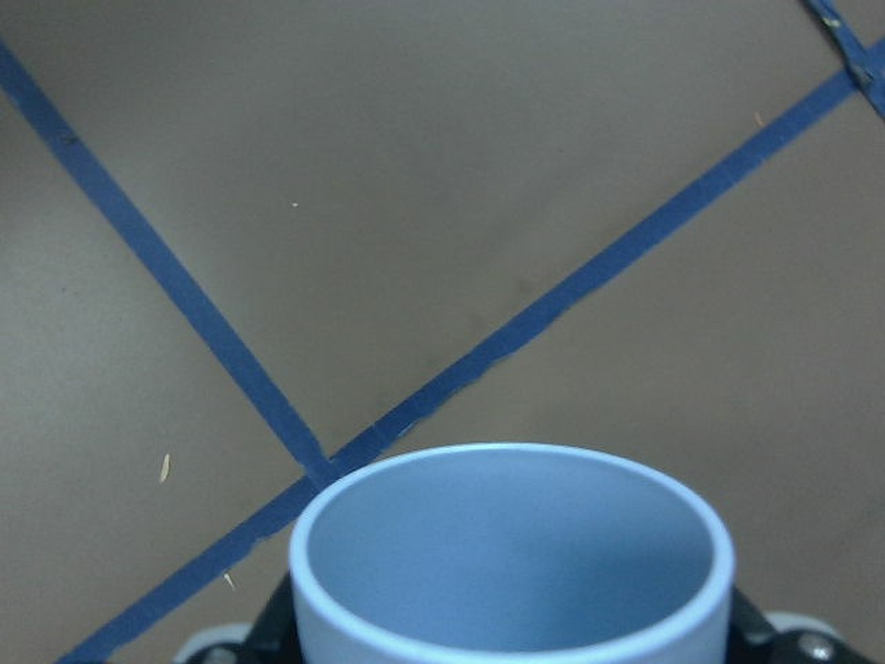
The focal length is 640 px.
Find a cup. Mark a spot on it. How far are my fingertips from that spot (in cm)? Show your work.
Where the fingertips would meet: at (493, 565), depth ≈ 16.0 cm
Cup: at (480, 552), depth ≈ 14.8 cm
Forward = object depth − fingertip depth = 14.8 − 16.0 = -1.2 cm
Right of the fingertips ≈ -0.4 cm
Down from the fingertips ≈ -0.8 cm
Distance = √(forward² + right² + down²) = √((-1.2)² + (-0.4)² + (-0.8)²) = 1.5 cm
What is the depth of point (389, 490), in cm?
15.1
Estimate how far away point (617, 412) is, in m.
0.23
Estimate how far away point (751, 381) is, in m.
0.23
